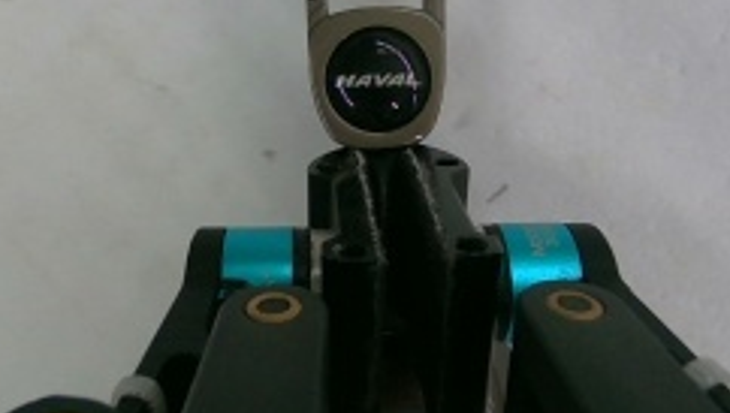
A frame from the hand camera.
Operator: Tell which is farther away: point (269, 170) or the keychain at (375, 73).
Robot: point (269, 170)
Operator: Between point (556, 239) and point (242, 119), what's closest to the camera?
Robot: point (556, 239)
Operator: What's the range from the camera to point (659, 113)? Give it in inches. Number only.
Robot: 4.6
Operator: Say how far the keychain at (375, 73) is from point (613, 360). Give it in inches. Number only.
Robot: 1.8
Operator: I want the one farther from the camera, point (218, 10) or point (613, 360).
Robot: point (218, 10)
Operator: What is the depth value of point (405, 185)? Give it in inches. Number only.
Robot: 3.6
